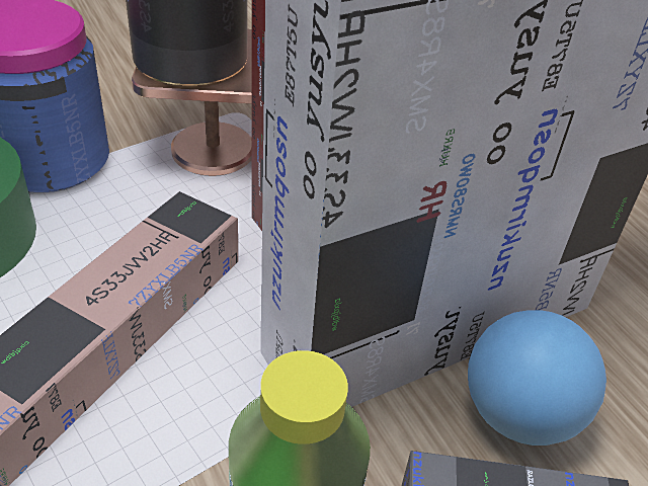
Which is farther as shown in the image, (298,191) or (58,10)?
(58,10)

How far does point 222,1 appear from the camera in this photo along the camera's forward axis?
1.423 ft

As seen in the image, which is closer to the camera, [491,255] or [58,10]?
[491,255]

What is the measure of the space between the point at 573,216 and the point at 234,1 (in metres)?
0.231

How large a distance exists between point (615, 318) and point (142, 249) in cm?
28.4

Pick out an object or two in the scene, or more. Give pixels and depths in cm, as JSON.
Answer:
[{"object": "ball", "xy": [537, 378], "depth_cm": 34.2}]

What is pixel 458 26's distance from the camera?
25.7cm

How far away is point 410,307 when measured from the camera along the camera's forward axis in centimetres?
35.7

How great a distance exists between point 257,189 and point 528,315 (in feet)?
0.626

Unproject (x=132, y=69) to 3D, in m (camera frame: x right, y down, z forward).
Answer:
(-0.162, -0.147, 0.629)

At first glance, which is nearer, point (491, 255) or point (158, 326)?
point (491, 255)

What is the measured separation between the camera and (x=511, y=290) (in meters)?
0.395

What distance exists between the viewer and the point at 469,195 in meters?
0.323

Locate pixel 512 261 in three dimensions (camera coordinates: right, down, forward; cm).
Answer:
(9.6, 0.9, 37.7)

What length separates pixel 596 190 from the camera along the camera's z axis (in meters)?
0.373

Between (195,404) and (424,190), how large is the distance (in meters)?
0.172

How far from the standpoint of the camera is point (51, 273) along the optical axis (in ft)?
1.474

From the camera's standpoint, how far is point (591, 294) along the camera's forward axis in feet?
1.466
